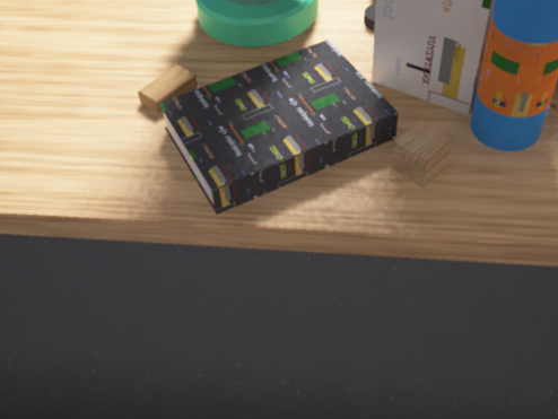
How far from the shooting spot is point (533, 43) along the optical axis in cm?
52.7

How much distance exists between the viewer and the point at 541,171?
1.967 feet

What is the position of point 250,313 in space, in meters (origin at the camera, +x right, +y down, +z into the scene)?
(-0.061, 0.217, 1.470)

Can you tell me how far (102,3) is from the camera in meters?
0.798

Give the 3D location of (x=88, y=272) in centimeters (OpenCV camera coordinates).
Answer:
(-42.6, 14.1, 155.8)

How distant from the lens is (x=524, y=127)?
23.37 inches

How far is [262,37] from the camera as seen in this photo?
2.347ft

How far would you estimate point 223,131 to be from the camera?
607 millimetres

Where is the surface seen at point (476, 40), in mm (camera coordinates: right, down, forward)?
(163, -140, 584)

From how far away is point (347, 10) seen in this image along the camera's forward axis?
0.760m

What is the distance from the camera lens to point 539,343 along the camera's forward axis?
1.393 meters

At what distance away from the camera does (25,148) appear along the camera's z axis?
653 millimetres
